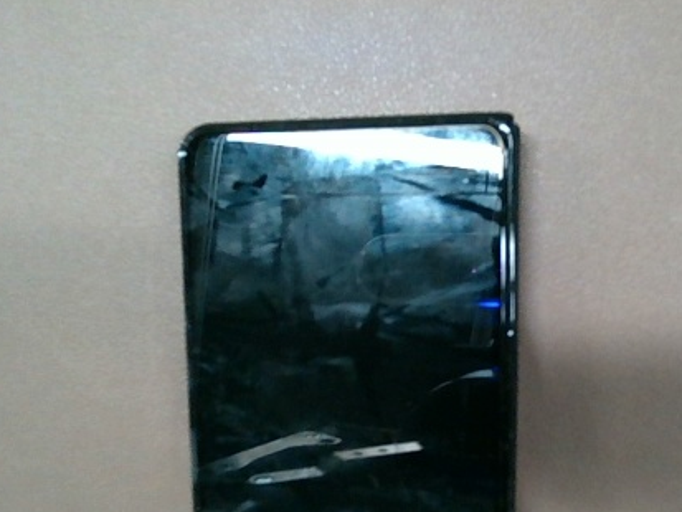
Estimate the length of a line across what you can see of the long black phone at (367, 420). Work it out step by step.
True span ≈ 7.1 cm
Endpoints: (190, 420), (516, 420)
Span in the image = 516 - 190 = 326 px
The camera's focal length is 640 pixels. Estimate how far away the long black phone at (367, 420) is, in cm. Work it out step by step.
Depth = focal length * true span / span in the image = 640 * 7.1 / 326 = 13.9 cm
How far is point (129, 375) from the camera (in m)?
0.153
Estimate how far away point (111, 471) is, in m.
0.157
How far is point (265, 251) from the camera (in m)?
0.135
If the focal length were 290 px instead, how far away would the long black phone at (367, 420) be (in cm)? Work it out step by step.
Depth = focal length * true span / span in the image = 290 * 7.1 / 326 = 6.3 cm
